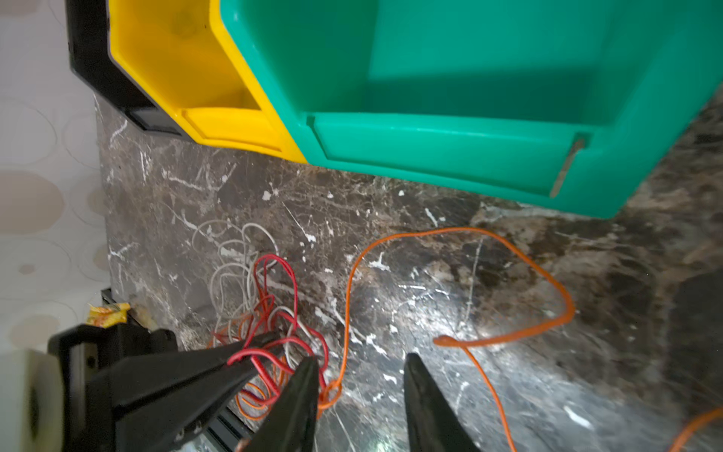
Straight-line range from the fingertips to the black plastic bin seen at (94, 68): three hundred sixteen millimetres.
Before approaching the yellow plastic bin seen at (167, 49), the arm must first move one hundred twenty-four millimetres left and one hundred nine millimetres up.
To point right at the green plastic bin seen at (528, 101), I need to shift sixty-seven millimetres right and eighty-four millimetres up.
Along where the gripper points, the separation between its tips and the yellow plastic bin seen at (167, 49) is one hundred twenty-five millimetres.
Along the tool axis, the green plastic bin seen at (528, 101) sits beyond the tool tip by fifty-one millimetres.
